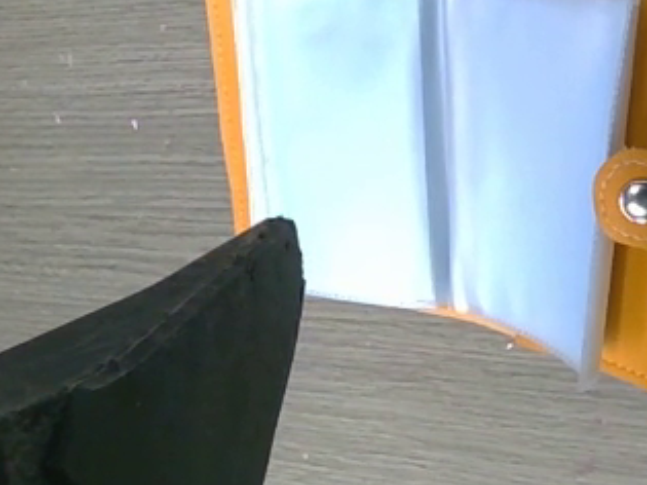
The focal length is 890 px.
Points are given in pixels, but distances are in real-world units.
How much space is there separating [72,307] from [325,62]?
0.160 metres

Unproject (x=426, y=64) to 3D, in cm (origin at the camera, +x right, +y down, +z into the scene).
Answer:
(2.7, -4.7, 23.4)

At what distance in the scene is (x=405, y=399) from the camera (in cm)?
28.9

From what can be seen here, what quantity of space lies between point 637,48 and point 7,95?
0.236 meters

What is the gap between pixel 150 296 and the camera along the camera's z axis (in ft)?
0.389

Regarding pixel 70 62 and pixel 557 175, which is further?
pixel 70 62

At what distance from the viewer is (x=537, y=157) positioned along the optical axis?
209mm

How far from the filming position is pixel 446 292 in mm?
253

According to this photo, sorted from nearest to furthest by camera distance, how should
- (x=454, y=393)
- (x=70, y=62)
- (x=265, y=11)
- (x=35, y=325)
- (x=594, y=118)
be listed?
(x=594, y=118)
(x=265, y=11)
(x=454, y=393)
(x=70, y=62)
(x=35, y=325)

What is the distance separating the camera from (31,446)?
79 mm

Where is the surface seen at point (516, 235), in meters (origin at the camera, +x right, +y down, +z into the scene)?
(0.049, -0.001, 0.223)

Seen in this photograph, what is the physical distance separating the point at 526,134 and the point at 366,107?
0.176 feet

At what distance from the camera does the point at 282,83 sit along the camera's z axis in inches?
10.22

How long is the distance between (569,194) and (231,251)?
9.8 centimetres

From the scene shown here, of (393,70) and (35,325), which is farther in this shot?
(35,325)

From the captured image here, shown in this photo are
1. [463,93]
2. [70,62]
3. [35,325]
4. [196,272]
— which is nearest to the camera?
[196,272]

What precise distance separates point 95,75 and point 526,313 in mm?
171

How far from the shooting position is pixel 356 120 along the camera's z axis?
0.250 m

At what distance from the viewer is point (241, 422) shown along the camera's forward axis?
0.421ft

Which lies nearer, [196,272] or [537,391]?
[196,272]

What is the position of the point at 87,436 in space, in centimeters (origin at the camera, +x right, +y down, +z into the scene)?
(-2.0, 1.7, 8.7)

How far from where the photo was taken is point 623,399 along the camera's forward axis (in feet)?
0.806

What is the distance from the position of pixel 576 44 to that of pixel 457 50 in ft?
0.125
